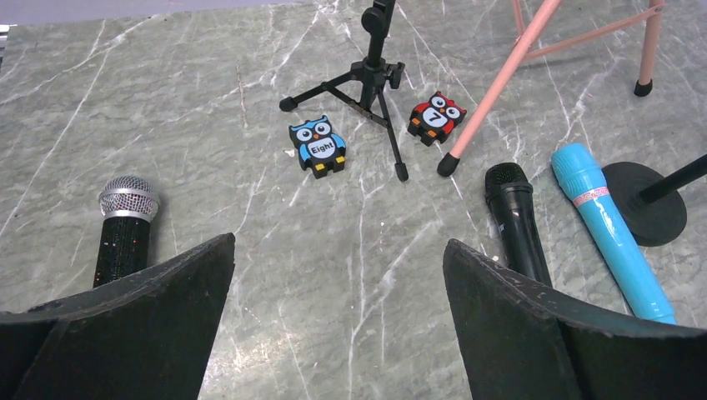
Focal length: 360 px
Which way is the red owl figurine from the gripper, left or right?
=> Right.
Should the jaws be shifted right to match up with the round-based clip stand at pixel (646,197)? Answer yes or no.
=> Yes.
You're trying to reach the small black tripod stand at pixel (372,71). Move left or right?
=> Right.
Determine if the end effector, advanced 260 millimeters along its pointing direction, would still be short of the round-based clip stand at pixel (646,197). Answer yes or no.
=> No.
Q: how far are the fingertips from the pink music stand at pixel (528,33) (millimetres)?
=> 320 millimeters.
fingertips to the red owl figurine, forward component along the gripper's pointing direction only (millimetres)?
=> 288 millimeters.
